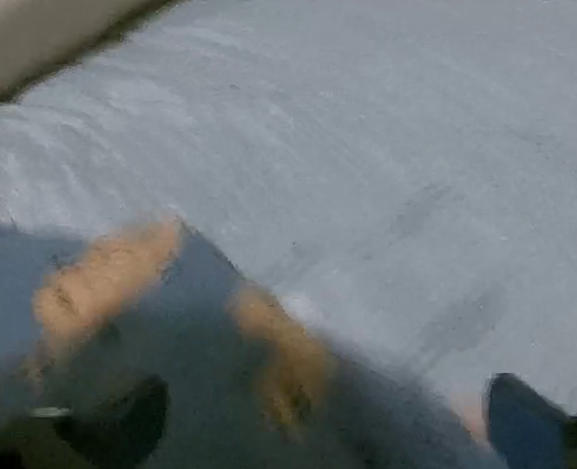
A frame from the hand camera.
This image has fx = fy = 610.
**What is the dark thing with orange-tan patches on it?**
It is too blurry to be sure, but it looks like a dark bluish piece of material with orange-tan patches.

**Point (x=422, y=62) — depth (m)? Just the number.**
0.427

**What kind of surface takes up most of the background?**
A pale grey, slightly streaky surface

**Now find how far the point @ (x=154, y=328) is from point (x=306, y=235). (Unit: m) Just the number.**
0.086

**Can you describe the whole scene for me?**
This is a blurry close view of a pale grey surface with some faint darker smudges. A dark bluish item with orange-tan patches fills much of the lower part, and a beige edge shows in the top left corner. Dark shapes at the bottom corners look like parts of the gripper.

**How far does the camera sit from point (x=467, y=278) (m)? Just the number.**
0.230

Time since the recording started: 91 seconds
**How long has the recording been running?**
91 seconds

